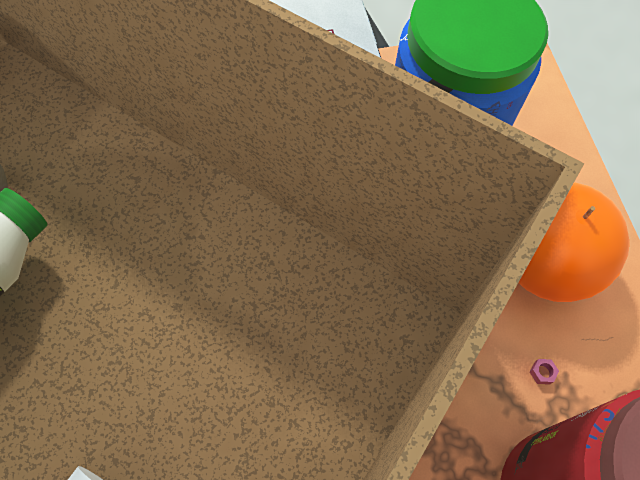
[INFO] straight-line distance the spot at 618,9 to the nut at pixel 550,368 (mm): 1331
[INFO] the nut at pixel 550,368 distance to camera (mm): 362
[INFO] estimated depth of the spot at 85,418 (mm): 346
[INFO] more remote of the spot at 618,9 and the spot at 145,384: spot at 618,9
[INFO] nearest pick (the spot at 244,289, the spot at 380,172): spot at 380,172
